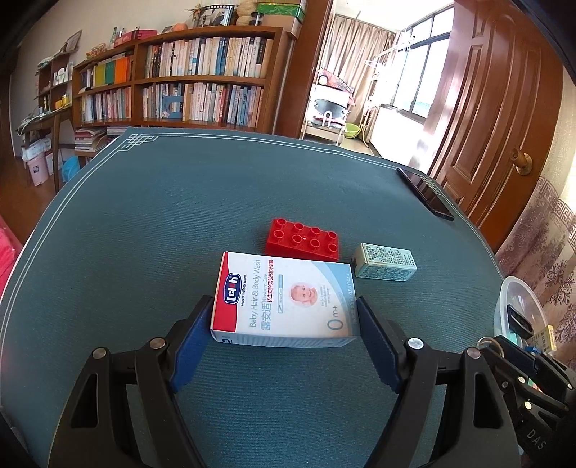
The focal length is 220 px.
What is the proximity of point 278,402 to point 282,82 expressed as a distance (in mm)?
1182

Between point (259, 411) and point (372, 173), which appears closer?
point (259, 411)

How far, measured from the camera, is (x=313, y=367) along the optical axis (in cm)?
13.3

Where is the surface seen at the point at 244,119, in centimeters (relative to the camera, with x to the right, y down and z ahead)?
(-19.2, -58.2, 94.2)

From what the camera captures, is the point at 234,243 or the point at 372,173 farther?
the point at 372,173

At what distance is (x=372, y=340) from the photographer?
87 millimetres

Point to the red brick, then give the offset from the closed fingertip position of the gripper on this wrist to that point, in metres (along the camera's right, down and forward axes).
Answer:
(303, 239), offset (0.017, -0.035, 0.061)

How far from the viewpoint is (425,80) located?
187.6 cm

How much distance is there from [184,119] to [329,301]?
3.905 feet

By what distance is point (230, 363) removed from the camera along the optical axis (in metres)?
0.12

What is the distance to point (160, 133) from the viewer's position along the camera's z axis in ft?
1.17

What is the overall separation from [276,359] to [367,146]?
13.942 ft

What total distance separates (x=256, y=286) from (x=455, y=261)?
300 millimetres

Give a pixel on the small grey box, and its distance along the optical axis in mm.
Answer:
(384, 261), 188 mm

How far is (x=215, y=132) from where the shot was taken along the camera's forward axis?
392 millimetres

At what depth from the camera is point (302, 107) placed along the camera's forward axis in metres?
1.00

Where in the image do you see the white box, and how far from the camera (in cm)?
(284, 301), 10.6 cm

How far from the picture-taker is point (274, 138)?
0.41 meters

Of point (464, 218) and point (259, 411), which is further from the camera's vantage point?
point (464, 218)

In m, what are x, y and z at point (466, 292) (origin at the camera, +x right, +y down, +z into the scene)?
(0.239, 0.068, 0.213)
